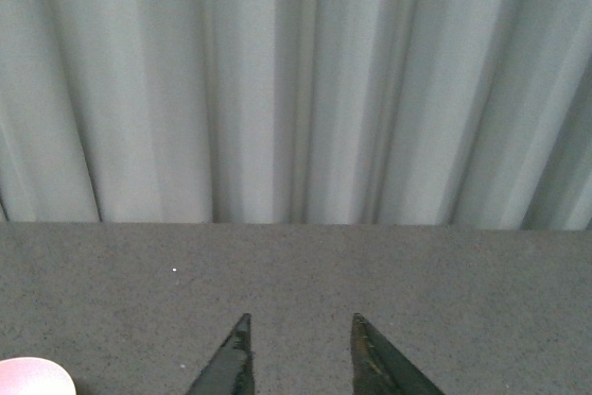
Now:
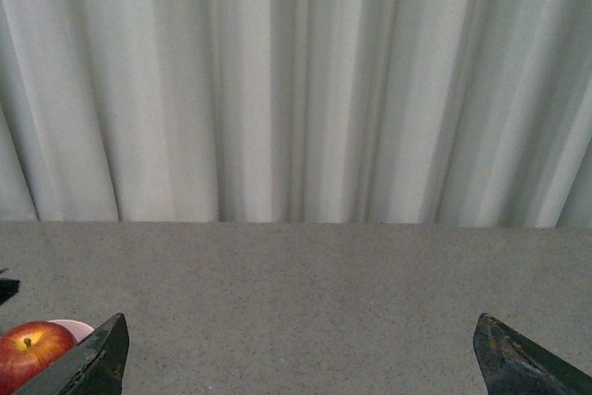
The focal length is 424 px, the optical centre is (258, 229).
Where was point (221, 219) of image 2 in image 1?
[215, 220]
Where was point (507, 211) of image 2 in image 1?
[532, 212]
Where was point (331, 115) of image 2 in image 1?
[342, 103]
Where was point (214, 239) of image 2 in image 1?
[208, 245]
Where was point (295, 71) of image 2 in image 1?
[302, 52]
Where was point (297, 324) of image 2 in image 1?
[308, 352]
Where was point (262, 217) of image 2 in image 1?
[262, 218]
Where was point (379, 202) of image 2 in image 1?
[391, 201]
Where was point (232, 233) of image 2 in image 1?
[229, 237]
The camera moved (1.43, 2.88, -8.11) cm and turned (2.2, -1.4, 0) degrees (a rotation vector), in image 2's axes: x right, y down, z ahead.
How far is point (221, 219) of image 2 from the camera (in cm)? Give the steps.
Match in image 1: (215, 220)
Lens distortion: small
With the camera's turn undone = (215, 220) rotated by (-2.2, 1.4, 0) degrees = (225, 236)
Disparity in y = 236 - 219 = 17 px
Pixels from centre = 236 - 229 = 7 px
Depth = (focal length × move down - pixels from centre × move ahead) / disparity = (424 × 2.88 - 7 × (-8.11)) / 17 = (1221.12 - (-56.77)) / 17 = 1277.89 / 17 = 75.2 cm
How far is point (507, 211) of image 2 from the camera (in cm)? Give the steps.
Match in image 1: (532, 212)
Lens distortion: small
With the camera's turn undone = (532, 212) rotated by (-2.2, 1.4, 0) degrees = (547, 228)
Disparity in x = 547 - 507 = 40 px
Pixels from centre = 547 - 258 = 289 px
Depth = (focal length × move right - pixels from centre × move ahead) / disparity = (424 × 1.43 - 289 × (-8.11)) / 40 = (606.32 - (-2343.79)) / 40 = 2950.11 / 40 = 73.8 cm
